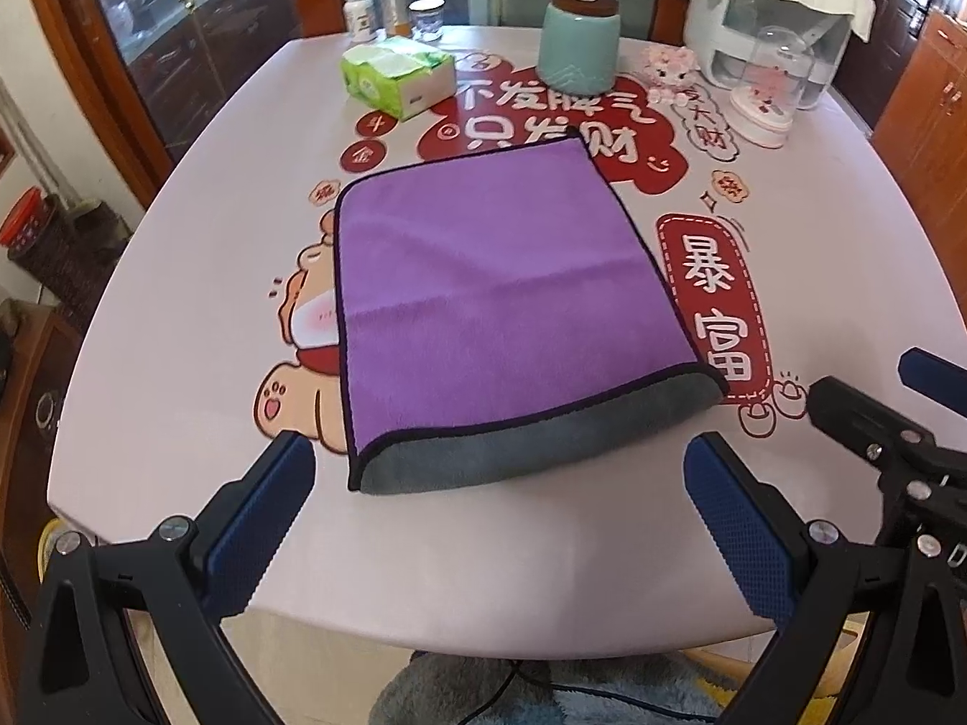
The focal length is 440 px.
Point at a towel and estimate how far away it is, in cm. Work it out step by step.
Position in the image: (497, 291)
Endpoints: (338, 345), (667, 283)
Size in pixels = √((667 − 338)² + (345 − 283)²) = 335 px
Physical size ≈ 29.6 cm
Depth = focal length × physical size ÷ size in pixels = 440 × 29.6 ÷ 335 = 38.9 cm
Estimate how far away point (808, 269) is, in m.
0.405
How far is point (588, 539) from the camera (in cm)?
27.7
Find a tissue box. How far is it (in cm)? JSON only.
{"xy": [396, 75], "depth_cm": 47.3}
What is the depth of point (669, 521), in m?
0.281
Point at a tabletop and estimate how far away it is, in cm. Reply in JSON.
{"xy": [160, 398], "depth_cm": 32.4}
